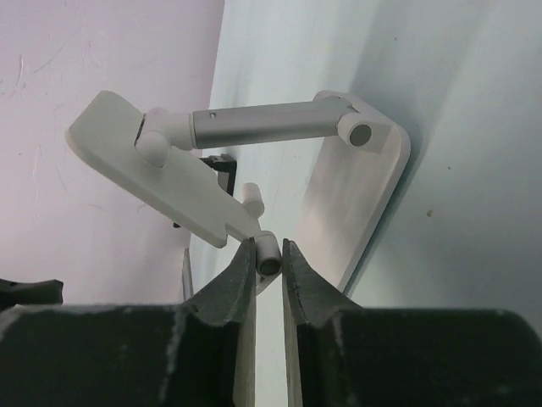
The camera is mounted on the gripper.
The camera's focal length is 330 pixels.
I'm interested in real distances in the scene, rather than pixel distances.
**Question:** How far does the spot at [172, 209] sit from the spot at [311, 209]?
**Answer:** 9.9 cm

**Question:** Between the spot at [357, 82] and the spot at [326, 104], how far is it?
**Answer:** 4.1 cm

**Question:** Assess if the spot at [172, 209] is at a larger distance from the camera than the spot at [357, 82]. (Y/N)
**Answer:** N

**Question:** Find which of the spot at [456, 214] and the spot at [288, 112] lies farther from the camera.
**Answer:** the spot at [288, 112]

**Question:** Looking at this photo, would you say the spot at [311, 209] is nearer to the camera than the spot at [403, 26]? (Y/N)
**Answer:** N

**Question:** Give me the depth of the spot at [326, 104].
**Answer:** 14.4 cm

